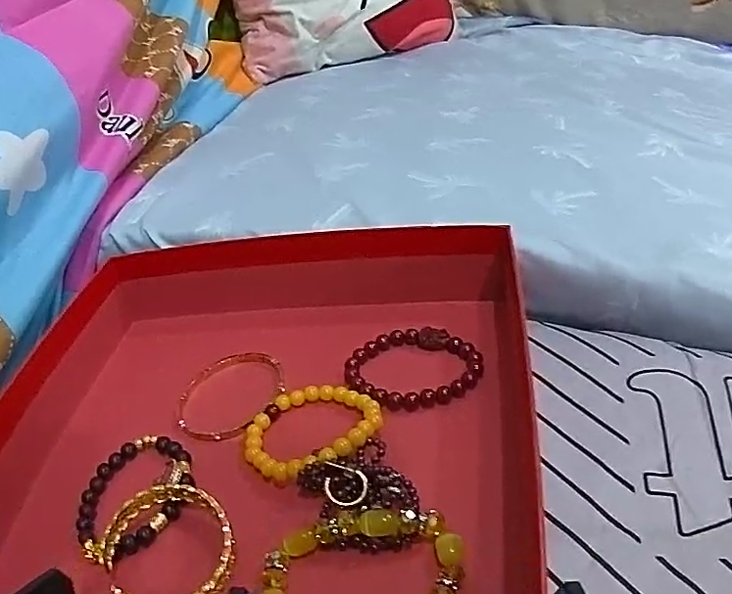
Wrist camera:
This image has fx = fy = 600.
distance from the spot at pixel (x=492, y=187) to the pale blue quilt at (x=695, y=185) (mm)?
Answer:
151 mm
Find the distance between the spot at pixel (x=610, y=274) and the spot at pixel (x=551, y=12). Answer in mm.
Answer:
831 mm
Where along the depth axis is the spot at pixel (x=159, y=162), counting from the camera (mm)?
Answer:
515 mm
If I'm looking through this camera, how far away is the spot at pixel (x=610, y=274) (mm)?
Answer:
306 mm
